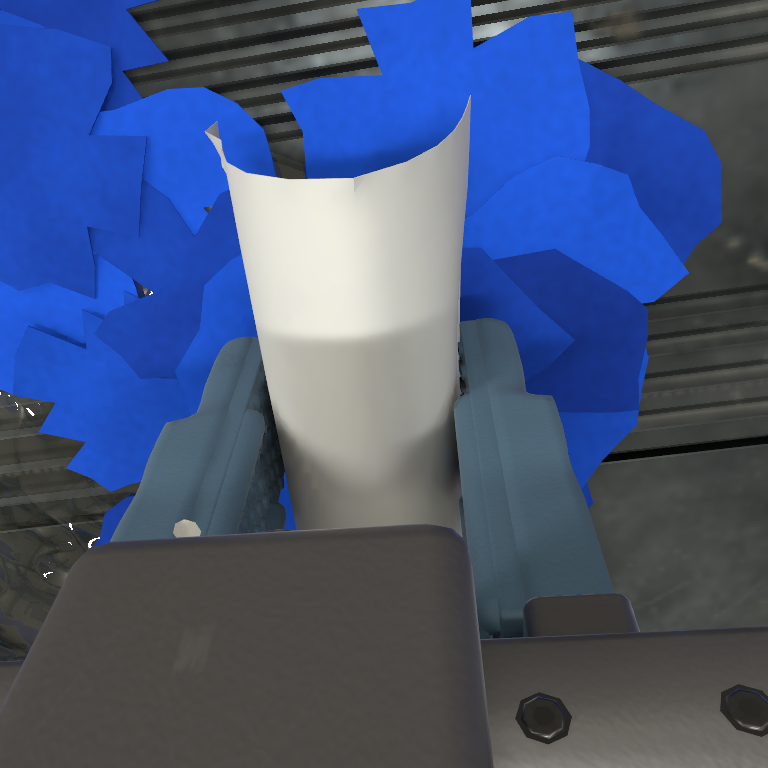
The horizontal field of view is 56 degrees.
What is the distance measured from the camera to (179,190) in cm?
16.7

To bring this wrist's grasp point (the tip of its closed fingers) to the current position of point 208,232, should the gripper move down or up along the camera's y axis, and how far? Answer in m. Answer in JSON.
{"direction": "up", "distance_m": 0.035}

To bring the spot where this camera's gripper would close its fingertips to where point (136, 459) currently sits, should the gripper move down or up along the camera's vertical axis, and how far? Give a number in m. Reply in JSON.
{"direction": "down", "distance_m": 0.020}

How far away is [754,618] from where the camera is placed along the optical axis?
0.673 feet

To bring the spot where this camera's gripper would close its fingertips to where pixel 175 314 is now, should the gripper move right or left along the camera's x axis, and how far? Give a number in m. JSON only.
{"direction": "left", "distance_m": 0.048}

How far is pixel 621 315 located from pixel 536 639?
11.7 cm

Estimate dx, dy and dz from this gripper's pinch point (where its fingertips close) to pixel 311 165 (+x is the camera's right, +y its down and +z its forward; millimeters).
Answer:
(-13, -49, 5)

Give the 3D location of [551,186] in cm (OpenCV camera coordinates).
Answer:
(3.7, -4.4, 16.2)

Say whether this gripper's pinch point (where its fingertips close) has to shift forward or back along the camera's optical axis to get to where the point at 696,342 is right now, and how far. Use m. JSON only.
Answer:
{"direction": "forward", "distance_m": 0.019}

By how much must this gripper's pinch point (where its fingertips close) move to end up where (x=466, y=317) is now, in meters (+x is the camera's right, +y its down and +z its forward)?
(0.022, -0.016, 0.014)

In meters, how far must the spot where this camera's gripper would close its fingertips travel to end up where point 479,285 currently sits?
0.036

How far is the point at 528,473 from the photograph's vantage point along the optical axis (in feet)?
0.348

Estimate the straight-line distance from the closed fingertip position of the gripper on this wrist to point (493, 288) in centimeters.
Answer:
3.8

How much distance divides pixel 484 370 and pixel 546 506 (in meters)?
0.038

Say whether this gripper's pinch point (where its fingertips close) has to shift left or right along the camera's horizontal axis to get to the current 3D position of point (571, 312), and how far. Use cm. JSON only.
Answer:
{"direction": "right", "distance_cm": 4.7}

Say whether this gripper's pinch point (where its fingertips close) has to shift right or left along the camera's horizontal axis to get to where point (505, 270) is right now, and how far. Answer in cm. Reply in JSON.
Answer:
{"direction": "right", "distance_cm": 3.1}

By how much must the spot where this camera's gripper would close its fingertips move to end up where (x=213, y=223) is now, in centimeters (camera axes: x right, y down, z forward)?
(-3.7, -3.7, 1.1)

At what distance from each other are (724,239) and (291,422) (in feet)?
0.362

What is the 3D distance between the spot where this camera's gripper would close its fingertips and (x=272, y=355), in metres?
0.040

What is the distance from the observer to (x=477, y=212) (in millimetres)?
165
